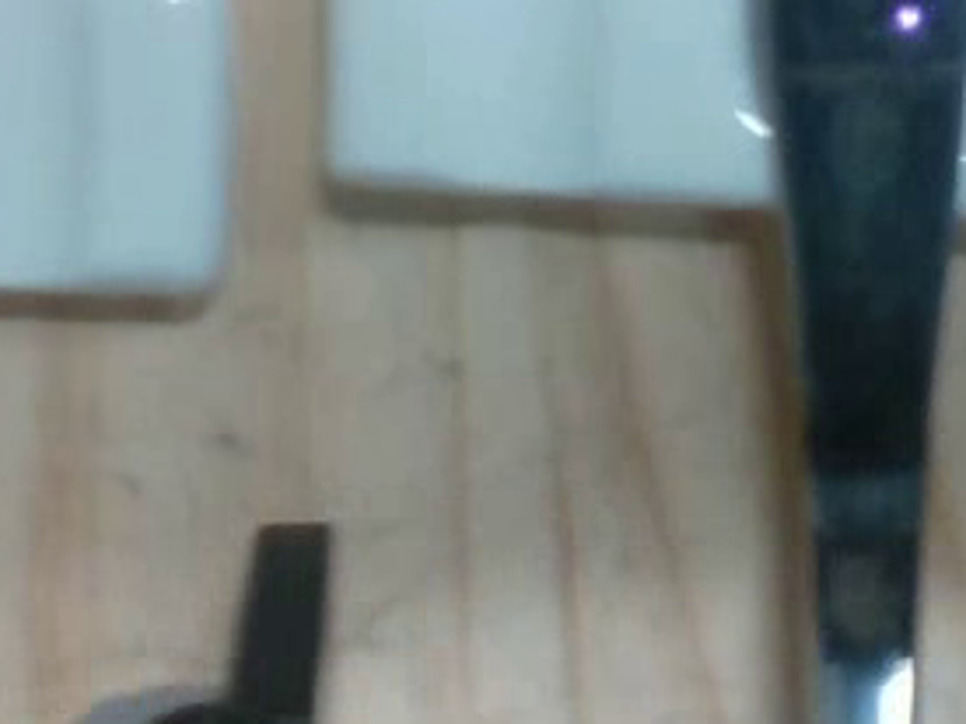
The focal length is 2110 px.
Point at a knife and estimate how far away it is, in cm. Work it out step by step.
Position in the image: (869, 36)
Opposite edges: (775, 139), (960, 146)
Span in the image = √((960 - 775)² + (146 - 139)²) = 185 px
True span ≈ 1.8 cm
Depth = focal length × true span / span in the image = 2110 × 1.8 / 185 = 20.5 cm
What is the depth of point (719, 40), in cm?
21.8
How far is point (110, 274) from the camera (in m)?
0.225
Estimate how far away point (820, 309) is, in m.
0.215
